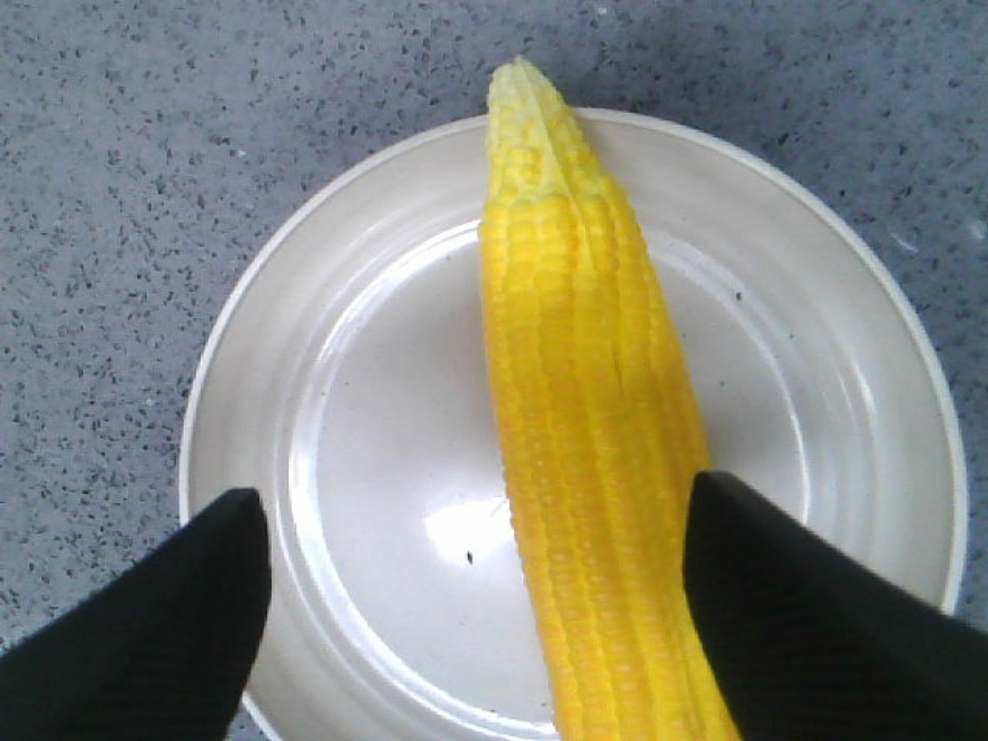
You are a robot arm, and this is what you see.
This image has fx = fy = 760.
gap fingertips the white plate:
10.7 centimeters
